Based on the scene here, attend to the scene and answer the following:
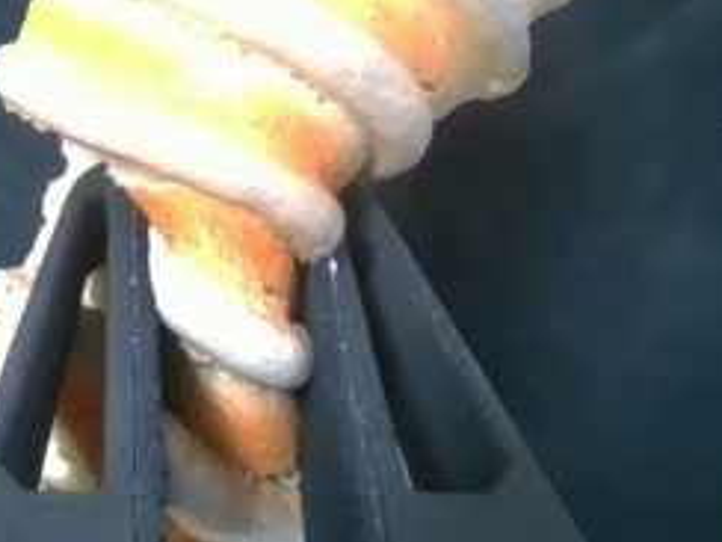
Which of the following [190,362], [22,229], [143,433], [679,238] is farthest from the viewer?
[679,238]

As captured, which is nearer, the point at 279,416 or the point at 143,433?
the point at 143,433

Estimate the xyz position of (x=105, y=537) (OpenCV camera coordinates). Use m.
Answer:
(-0.019, 0.020, 0.072)

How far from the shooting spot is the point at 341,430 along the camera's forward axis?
90 mm

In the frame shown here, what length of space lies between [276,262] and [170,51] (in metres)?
0.025

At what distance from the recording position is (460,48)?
0.365 feet

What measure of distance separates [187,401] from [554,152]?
0.150 meters

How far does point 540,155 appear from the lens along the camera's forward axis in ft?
0.767

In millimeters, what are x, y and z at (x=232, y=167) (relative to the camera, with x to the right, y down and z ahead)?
(-13, -11, 99)

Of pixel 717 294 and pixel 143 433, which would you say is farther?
pixel 717 294

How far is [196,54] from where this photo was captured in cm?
9.8

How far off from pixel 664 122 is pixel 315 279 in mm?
154

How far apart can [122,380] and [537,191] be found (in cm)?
16.4

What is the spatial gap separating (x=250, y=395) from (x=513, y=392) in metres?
0.148

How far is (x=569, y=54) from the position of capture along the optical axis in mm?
230

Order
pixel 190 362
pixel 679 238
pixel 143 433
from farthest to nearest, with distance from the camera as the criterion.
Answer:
pixel 679 238 → pixel 190 362 → pixel 143 433

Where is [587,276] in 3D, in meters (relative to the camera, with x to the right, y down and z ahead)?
(0.051, 0.001, 0.241)

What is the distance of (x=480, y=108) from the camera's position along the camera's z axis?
0.753 ft

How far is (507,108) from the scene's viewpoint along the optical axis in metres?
0.230

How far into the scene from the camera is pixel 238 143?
0.326 ft

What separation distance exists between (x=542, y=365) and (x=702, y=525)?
2.21 inches

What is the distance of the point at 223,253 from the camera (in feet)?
0.334

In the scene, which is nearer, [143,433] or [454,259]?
[143,433]
